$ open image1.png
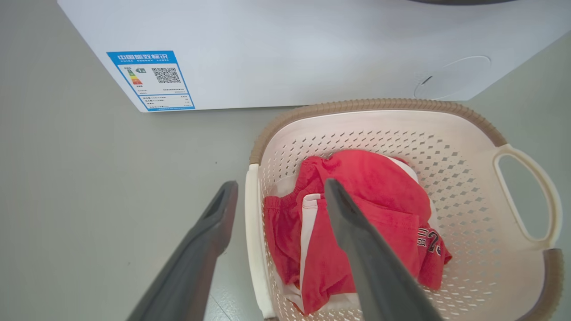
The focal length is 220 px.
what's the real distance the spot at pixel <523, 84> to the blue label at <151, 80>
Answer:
about 76.9 cm
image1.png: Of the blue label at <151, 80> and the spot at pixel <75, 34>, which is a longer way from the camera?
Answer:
the spot at pixel <75, 34>
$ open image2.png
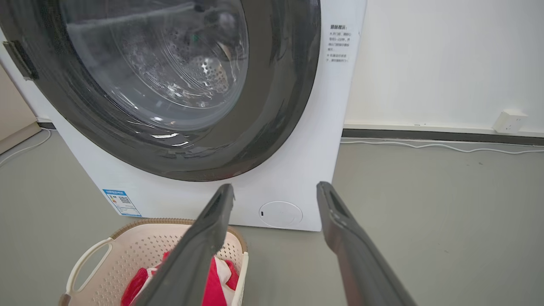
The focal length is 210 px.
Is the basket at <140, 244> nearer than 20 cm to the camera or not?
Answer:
no
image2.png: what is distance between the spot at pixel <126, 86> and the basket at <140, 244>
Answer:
about 33.0 cm
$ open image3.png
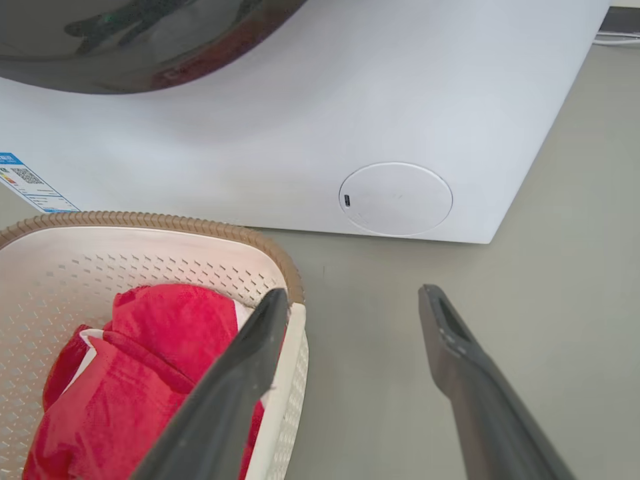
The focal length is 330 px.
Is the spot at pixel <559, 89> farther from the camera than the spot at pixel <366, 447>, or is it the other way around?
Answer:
the spot at pixel <366, 447>
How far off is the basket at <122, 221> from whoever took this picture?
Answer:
about 26.2 cm
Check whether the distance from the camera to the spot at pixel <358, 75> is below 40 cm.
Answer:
yes
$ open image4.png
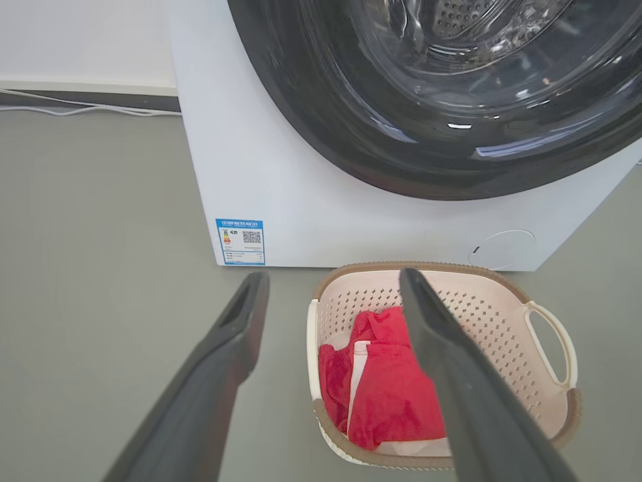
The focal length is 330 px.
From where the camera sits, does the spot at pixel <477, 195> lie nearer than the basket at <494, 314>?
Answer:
yes
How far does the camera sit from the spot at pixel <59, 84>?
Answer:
about 88.3 cm
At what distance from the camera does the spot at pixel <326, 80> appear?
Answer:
about 30.5 cm
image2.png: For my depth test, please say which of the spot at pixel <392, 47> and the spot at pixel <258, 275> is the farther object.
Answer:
the spot at pixel <392, 47>
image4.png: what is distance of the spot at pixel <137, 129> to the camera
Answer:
about 83.8 cm
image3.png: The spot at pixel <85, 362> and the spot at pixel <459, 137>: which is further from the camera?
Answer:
the spot at pixel <85, 362>
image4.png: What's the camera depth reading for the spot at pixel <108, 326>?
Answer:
about 50.3 cm
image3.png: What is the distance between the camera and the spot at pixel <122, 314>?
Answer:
about 29.5 cm
